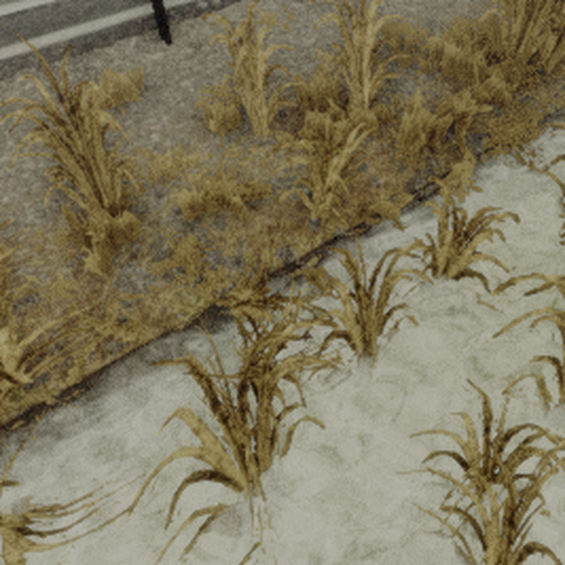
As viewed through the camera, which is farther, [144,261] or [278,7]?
[278,7]

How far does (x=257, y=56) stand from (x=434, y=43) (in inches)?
76.8

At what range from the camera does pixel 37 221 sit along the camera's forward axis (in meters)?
5.50

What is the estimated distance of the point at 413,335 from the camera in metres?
5.29

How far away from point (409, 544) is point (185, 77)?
4.49m

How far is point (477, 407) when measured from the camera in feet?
16.0

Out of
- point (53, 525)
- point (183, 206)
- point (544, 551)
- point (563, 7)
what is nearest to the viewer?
point (544, 551)

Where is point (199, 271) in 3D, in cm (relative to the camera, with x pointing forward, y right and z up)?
(495, -52, 11)

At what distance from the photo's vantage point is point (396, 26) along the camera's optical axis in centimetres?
595

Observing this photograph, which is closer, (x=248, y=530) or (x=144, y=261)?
(x=248, y=530)

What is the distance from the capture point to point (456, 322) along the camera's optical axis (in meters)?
5.34

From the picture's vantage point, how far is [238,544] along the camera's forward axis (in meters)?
4.61

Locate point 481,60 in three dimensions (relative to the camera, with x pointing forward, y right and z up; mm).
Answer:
(5993, 1875, 2115)

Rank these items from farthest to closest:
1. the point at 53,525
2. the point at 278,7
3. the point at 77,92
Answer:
1. the point at 278,7
2. the point at 53,525
3. the point at 77,92

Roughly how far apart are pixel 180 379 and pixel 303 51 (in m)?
3.51

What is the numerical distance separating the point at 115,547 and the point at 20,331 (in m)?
1.45

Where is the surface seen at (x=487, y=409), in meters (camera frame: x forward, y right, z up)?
(3.40, 1.04, -0.62)

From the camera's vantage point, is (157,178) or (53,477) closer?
(53,477)

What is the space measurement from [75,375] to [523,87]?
4438mm

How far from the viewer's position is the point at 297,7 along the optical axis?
23.8 feet

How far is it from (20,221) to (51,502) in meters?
2.01

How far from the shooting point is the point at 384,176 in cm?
551

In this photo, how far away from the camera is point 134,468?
4839 mm
